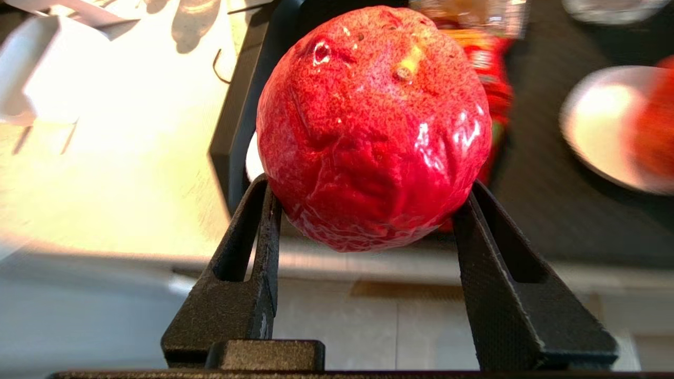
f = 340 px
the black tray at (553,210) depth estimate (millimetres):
246
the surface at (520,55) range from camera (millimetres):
302
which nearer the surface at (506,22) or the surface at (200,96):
surface at (506,22)
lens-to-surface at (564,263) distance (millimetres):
231
